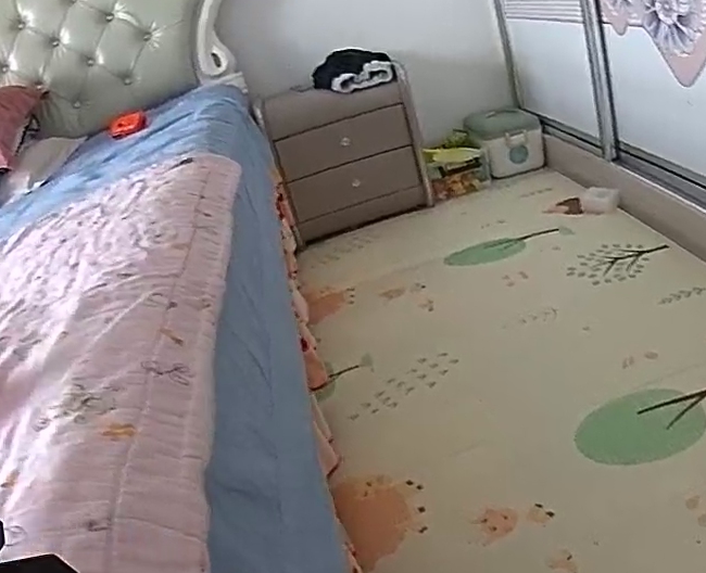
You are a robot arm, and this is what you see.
How much further away from here is the spot at column 146, row 147 than the spot at column 505, row 453?
0.38 m
Okay, how far behind the spot at column 273, row 253 does the spot at column 327, row 295 sit?
0.52 m
Could you check which is nearer to the camera, the spot at column 558, row 232 or the spot at column 428, row 317?
the spot at column 428, row 317
distance camera the spot at column 428, row 309
1.42 m
